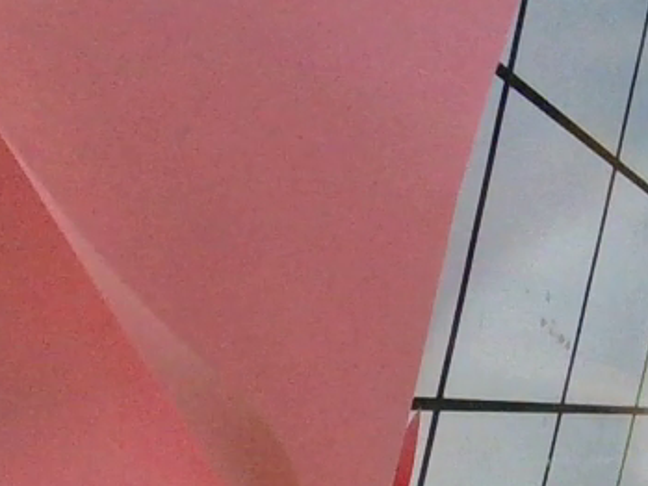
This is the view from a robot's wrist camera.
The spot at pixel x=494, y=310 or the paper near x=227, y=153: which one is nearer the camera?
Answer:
The paper near x=227, y=153.
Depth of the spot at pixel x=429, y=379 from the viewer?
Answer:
22 centimetres.
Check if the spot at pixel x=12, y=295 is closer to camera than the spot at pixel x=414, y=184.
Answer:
Yes.
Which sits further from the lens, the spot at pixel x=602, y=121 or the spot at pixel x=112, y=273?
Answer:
The spot at pixel x=602, y=121.
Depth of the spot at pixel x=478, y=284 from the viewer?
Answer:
23 centimetres.
